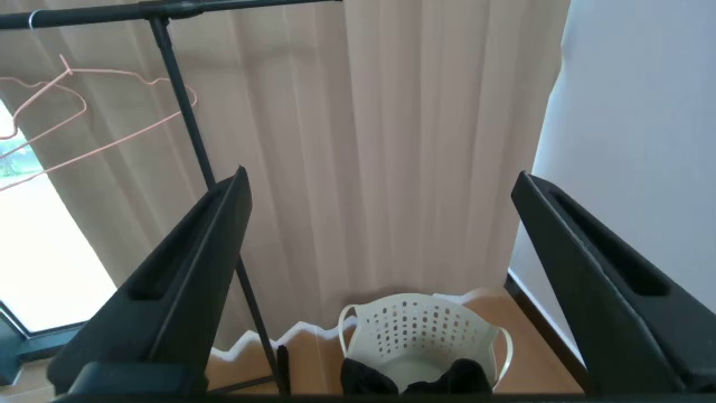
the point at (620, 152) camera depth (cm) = 94
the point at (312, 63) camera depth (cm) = 90
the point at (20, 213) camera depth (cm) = 120
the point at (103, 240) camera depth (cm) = 101
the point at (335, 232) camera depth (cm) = 122
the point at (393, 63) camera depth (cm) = 94
